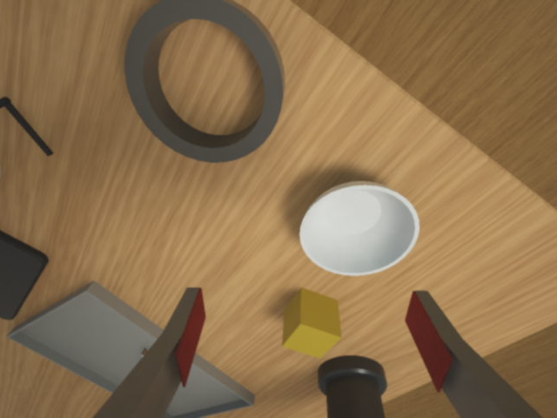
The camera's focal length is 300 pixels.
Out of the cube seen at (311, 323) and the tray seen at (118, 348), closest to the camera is the cube.
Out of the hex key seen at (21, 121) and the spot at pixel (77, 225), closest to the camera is the hex key seen at (21, 121).
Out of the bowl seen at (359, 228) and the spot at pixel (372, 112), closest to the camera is the spot at pixel (372, 112).
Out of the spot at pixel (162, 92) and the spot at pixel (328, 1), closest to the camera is the spot at pixel (162, 92).
